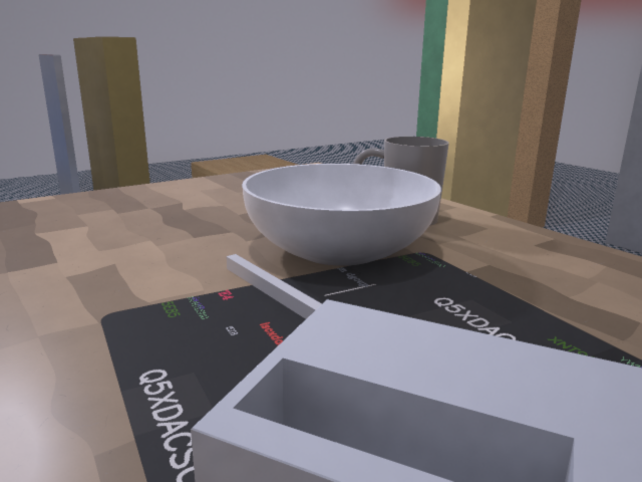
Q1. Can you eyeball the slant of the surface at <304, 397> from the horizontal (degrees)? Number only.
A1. 90

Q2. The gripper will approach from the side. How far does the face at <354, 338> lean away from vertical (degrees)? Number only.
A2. 90

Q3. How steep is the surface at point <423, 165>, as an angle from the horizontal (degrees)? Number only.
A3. 87

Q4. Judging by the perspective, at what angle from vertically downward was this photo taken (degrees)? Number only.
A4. 70

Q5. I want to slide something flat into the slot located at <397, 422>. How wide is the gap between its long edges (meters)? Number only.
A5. 0.039

